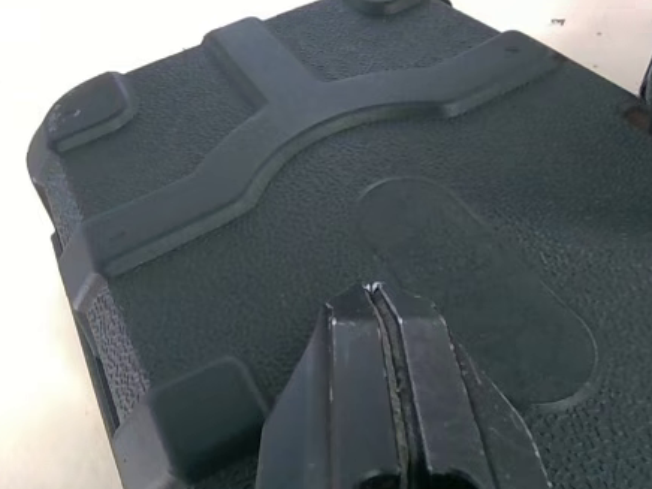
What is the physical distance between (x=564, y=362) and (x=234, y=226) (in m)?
0.075

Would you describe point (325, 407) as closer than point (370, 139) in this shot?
Yes

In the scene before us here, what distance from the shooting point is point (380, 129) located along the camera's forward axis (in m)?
0.151

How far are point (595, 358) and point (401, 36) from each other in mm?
116

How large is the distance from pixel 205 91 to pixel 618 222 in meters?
0.116

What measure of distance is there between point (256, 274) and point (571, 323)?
0.062 metres

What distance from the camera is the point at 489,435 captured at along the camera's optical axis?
0.064m

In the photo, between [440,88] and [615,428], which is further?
[440,88]

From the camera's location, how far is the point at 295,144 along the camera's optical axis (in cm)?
14.7

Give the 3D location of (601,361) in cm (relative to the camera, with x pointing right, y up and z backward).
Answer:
(4.7, -2.0, -9.9)

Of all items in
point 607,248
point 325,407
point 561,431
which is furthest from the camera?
point 607,248

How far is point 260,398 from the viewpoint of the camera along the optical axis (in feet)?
0.338

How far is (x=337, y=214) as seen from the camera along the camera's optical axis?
5.07 inches

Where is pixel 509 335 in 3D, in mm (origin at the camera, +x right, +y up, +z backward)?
(32, -16, -103)

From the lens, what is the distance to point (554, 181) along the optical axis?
12.8 cm

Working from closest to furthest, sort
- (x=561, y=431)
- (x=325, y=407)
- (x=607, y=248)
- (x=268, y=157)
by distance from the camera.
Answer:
(x=325, y=407) < (x=561, y=431) < (x=607, y=248) < (x=268, y=157)

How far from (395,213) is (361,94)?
46mm

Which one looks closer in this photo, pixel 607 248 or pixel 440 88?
pixel 607 248

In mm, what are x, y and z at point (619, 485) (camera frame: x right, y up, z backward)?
(44, -36, -86)

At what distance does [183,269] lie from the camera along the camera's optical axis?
5.04 inches

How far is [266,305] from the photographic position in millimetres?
118

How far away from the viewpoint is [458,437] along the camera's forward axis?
0.062 meters
